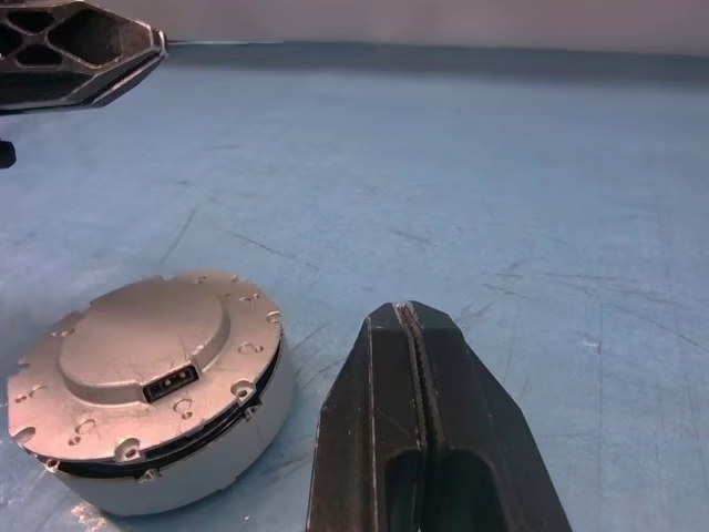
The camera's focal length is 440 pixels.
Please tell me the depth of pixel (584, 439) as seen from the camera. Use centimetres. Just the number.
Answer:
16.5
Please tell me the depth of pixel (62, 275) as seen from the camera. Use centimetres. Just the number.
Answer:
26.9
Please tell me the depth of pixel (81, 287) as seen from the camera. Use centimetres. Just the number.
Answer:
25.9
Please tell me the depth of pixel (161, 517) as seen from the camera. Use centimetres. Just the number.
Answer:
15.6
